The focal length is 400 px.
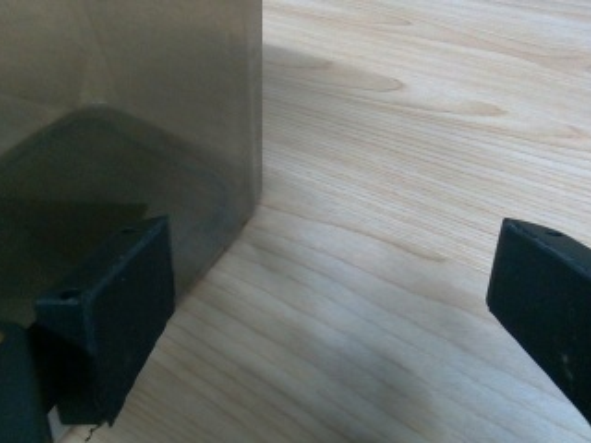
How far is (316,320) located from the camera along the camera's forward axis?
5.31 inches

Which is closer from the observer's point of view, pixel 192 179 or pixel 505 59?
pixel 192 179

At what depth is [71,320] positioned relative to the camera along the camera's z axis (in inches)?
2.42

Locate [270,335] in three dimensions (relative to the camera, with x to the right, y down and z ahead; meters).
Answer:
(-0.008, 0.037, 0.132)

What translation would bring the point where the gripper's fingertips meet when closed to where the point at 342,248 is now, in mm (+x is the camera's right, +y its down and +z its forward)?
(10, 4, 39)

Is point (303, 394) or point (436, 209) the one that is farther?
point (436, 209)

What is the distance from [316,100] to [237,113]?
0.098 meters

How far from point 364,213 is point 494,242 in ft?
0.161

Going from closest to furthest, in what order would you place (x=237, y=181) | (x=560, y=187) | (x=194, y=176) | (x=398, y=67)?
(x=194, y=176) → (x=237, y=181) → (x=560, y=187) → (x=398, y=67)

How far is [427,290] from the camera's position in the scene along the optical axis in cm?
14.0

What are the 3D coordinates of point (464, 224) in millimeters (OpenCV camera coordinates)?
(65, 1, 156)

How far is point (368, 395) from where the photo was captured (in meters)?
0.120

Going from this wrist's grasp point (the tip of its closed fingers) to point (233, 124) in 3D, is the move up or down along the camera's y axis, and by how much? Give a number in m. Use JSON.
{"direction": "up", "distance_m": 0.035}

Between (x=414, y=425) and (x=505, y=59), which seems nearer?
(x=414, y=425)

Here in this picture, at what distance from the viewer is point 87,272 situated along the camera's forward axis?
69 mm

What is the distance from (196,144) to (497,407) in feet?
0.371

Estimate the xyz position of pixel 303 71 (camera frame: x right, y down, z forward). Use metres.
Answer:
(0.005, -0.083, 0.220)

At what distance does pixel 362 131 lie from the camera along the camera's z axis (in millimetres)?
189

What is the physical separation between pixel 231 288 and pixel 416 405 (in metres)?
0.070

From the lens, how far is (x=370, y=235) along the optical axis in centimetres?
15.4

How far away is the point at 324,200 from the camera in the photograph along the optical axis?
165mm

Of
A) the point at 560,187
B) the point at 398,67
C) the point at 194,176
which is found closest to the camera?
the point at 194,176

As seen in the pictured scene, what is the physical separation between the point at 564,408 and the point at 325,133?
0.136m

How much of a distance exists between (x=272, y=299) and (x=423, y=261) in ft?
0.186

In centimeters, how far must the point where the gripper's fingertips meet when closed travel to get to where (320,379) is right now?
4.4

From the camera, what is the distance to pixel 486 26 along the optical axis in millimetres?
241

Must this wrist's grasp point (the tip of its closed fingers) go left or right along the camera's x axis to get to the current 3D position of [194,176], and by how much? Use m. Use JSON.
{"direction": "left", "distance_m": 0.035}
